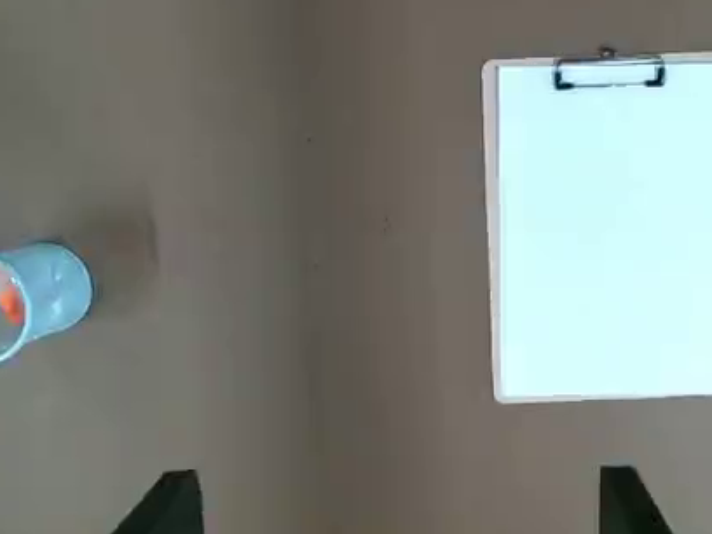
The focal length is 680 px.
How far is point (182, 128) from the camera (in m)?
0.599
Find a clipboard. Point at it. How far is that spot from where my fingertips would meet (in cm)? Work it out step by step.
Where the fingertips would meet: at (406, 471), depth ≈ 15.6 cm
Clipboard: at (609, 145), depth ≈ 59.7 cm
Forward = object depth - fingertip depth = 59.7 - 15.6 = 44.1 cm
Right of the fingertips ≈ 15.5 cm
Down from the fingertips ≈ -13.4 cm
Distance = √(forward² + right² + down²) = √(44.1² + 15.5² + (-13.4)²) = 48.6 cm
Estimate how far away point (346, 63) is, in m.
0.593
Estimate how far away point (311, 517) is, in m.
0.632
